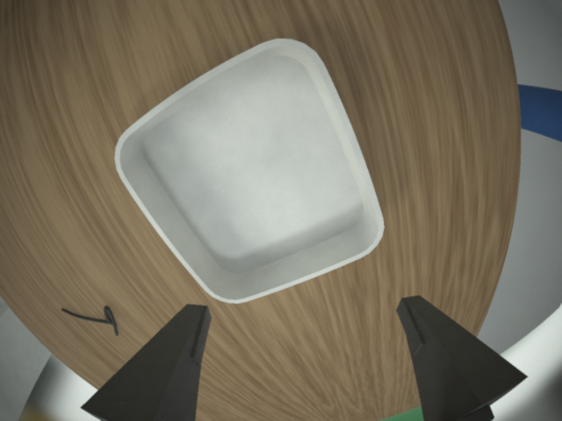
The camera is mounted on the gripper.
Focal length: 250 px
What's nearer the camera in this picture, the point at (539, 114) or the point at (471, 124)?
point at (471, 124)
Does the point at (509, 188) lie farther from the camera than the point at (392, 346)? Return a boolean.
false
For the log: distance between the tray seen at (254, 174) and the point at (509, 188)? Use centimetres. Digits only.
27.7
